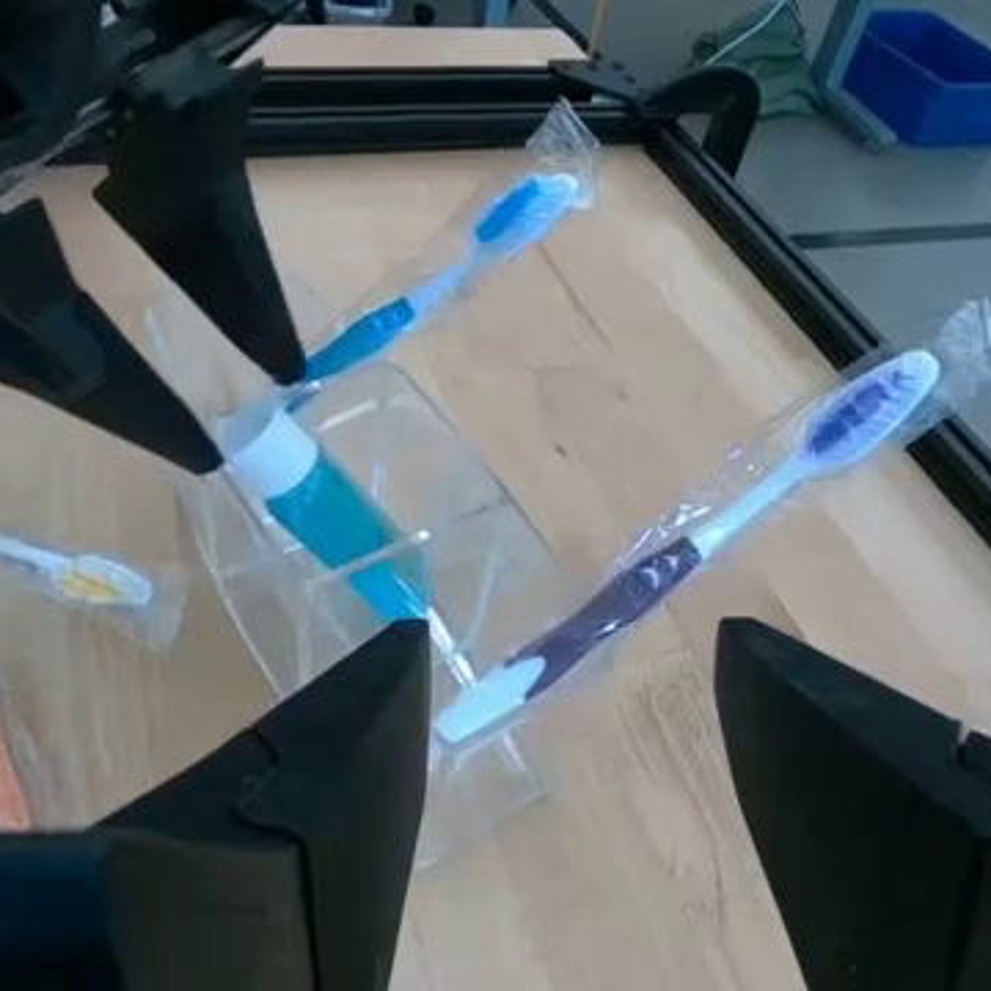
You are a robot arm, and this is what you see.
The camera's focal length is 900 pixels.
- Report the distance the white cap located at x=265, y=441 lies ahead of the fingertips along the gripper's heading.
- Something like 10.7 cm.
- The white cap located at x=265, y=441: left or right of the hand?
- Going by the photo, left.
